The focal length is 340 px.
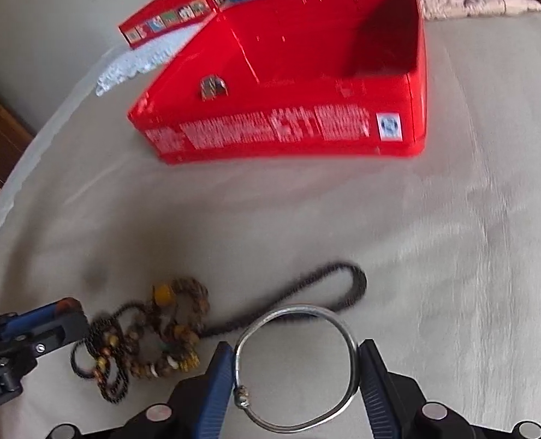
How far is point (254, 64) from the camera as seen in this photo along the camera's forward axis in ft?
1.265

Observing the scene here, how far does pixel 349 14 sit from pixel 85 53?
3.233 ft

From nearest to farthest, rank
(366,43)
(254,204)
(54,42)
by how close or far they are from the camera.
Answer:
(254,204), (366,43), (54,42)

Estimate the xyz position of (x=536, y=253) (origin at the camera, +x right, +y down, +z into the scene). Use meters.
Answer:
(0.153, 0.014, 0.149)

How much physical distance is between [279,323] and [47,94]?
4.827ft

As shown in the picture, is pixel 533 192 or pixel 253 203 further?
pixel 253 203

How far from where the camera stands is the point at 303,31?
0.383 meters

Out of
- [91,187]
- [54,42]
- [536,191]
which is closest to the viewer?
[536,191]

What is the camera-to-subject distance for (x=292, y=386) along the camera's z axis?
16.4 centimetres

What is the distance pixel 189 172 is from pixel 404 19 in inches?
11.62

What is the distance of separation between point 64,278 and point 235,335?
0.725ft

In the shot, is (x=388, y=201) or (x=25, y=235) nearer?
(x=388, y=201)

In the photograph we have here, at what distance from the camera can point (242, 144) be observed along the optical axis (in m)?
0.266

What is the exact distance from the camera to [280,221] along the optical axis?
229mm

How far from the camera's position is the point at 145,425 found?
0.211ft

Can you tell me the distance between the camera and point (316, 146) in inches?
9.54

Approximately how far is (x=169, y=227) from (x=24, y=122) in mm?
1655

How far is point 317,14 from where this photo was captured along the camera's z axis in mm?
357

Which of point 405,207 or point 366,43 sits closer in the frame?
point 405,207

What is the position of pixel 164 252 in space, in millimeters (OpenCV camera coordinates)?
(-84, 24, 257)

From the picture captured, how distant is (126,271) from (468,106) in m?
0.314

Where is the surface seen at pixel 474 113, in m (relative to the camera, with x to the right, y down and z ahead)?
(0.158, -0.090, 0.222)

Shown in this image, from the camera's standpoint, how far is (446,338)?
14.7 cm
